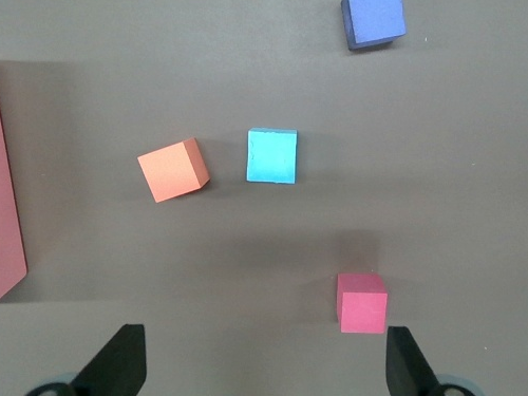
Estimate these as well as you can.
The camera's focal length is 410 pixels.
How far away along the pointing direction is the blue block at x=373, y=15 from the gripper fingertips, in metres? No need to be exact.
Roughly 0.32 m.
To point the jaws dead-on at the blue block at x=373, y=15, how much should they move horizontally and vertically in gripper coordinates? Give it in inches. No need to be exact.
Move the gripper 4 in right and 9 in up.
